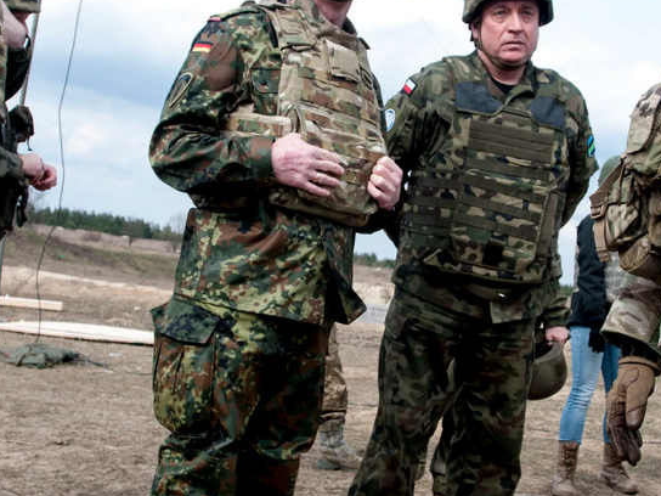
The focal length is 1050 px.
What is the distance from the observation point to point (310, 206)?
11.4 ft

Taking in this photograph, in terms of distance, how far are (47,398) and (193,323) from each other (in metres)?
5.37

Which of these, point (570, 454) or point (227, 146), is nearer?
point (227, 146)

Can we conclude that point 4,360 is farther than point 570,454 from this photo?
Yes

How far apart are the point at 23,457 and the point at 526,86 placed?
3804 millimetres

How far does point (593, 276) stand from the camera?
741 centimetres

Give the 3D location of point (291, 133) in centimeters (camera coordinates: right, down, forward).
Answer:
(-13, -38, 347)

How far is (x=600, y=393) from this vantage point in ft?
44.6

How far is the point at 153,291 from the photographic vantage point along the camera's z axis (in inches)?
716

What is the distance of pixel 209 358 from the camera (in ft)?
10.9

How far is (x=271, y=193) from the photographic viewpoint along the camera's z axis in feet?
11.4

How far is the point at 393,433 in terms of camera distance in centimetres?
424

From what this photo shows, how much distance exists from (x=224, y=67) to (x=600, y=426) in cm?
762

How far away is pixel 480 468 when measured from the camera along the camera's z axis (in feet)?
14.3

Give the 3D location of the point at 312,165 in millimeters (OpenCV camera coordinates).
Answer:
(-55, -261, 3315)

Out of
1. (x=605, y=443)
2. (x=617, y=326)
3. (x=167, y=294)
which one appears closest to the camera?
(x=617, y=326)

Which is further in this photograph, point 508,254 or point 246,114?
point 508,254

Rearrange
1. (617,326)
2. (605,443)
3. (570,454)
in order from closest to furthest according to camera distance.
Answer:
(617,326), (570,454), (605,443)

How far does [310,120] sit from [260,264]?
1.69 ft

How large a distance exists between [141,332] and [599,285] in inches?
290

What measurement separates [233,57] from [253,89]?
0.43 ft

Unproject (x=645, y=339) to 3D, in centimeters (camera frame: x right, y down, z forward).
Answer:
(88, 26, 290)

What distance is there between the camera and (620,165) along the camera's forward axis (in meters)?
2.92
